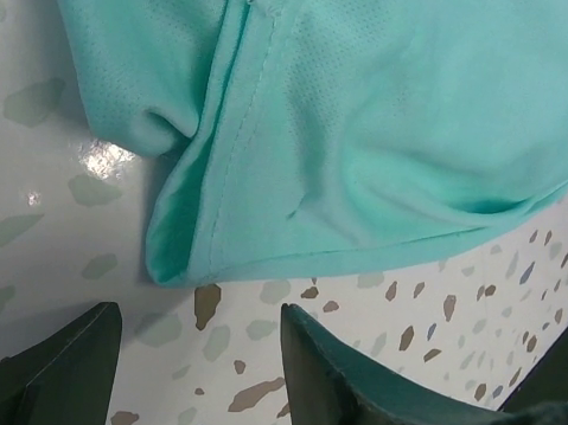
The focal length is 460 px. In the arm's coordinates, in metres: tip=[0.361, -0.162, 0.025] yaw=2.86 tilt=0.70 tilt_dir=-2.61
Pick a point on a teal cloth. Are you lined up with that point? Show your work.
Teal cloth: at (375, 108)
Spot straight below the gripper: (174, 290)
Error right in the image: about 0.059 m
Error up in the image: about 0.062 m
Image right, in the arm's axes = (cos(yaw), sin(yaw)) = (cos(2.86), sin(2.86)) = (-0.961, 0.278)
Image up, in the arm's axes = (-sin(yaw), cos(yaw)) = (-0.278, -0.961)
Move = error right * image right + error up * image up = 0.059 * (-0.961, 0.278) + 0.062 * (-0.278, -0.961) = (-0.074, -0.043) m
New position = tip + move = (0.361, -0.162) + (-0.074, -0.043) = (0.287, -0.205) m
Length of the move = sqrt((-0.074)^2 + (-0.043)^2) = 0.086 m
Lined up (within 0.02 m)? 0.086 >= 0.02, so no
